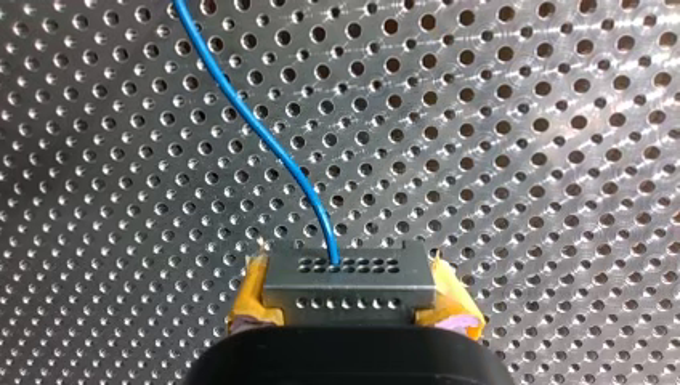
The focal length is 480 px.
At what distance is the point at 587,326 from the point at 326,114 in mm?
218

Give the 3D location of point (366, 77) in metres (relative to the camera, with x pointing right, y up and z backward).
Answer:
(0.014, 0.073, -0.274)

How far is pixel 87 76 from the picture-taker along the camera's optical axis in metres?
0.296

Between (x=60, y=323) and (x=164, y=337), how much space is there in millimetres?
87

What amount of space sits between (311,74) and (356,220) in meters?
0.095

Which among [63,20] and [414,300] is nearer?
[414,300]

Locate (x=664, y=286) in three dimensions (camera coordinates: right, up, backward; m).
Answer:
(0.199, -0.050, -0.299)

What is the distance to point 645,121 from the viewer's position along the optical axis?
0.264 meters

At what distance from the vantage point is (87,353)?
15.21 inches

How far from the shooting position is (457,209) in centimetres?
29.8

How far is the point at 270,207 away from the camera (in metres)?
0.314

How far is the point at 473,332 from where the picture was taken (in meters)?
0.127

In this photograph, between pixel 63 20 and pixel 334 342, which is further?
pixel 63 20

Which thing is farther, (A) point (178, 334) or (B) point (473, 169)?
(A) point (178, 334)

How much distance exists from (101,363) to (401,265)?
1.144ft

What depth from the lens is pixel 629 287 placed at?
0.993 feet

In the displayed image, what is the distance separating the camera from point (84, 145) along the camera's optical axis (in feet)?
1.034

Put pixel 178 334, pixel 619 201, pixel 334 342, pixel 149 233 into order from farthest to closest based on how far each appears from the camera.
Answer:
1. pixel 178 334
2. pixel 149 233
3. pixel 619 201
4. pixel 334 342

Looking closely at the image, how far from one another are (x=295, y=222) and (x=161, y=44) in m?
0.133

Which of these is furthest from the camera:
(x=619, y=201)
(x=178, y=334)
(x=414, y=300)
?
(x=178, y=334)

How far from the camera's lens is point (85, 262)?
351 mm

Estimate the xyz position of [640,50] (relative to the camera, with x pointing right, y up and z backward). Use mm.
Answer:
(155, 81, -251)

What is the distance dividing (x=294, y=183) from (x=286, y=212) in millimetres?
21
